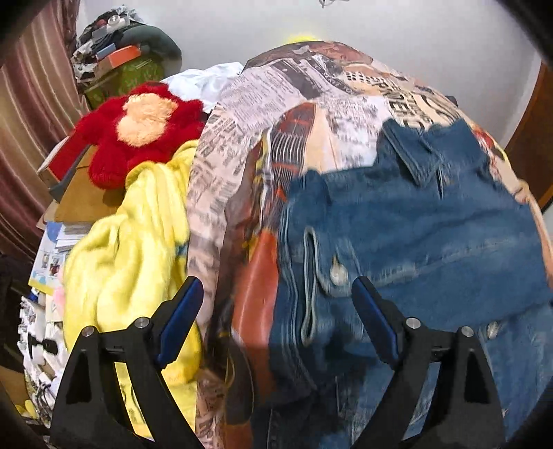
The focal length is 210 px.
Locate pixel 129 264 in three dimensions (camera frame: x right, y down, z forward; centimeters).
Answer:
(-12.2, 3.5, 14.1)

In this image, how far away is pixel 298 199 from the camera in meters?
0.21

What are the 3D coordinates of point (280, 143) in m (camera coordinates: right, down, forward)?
(0.005, -0.113, 0.288)

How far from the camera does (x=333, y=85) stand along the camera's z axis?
43.2cm

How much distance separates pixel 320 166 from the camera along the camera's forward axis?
0.29 m

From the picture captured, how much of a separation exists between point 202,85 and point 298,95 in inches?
12.39

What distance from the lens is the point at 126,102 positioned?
1.023 feet

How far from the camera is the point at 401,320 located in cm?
6.9

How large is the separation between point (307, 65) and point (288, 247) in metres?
0.51

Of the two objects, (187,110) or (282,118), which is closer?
(282,118)

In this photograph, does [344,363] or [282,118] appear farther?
[282,118]

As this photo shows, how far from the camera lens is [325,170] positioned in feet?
0.94

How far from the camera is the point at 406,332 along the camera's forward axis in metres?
0.06

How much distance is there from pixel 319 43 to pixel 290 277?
0.72 meters

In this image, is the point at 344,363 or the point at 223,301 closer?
the point at 344,363

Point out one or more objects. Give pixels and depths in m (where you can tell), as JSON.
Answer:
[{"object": "blue denim jacket", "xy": [415, 225], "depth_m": 0.207}, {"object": "yellow fleece", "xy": [131, 256], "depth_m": 0.145}, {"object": "red plush toy", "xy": [138, 131], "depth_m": 0.300}, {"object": "striped curtain", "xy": [28, 138]}, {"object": "newspaper-print blanket", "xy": [259, 100], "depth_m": 0.376}, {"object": "metal button", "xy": [338, 273], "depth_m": 0.171}]

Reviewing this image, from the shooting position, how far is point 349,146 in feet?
0.96

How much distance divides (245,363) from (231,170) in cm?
23.6
